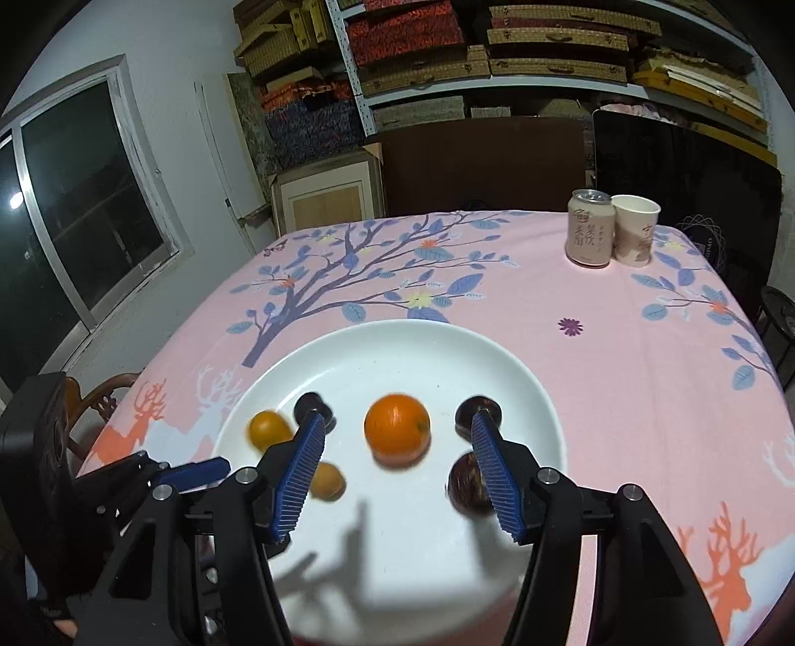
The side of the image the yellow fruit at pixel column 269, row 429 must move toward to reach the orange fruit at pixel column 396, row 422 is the right.
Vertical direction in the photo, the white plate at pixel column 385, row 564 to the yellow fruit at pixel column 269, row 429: up.
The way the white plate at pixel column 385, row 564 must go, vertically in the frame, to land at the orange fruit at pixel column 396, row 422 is up.
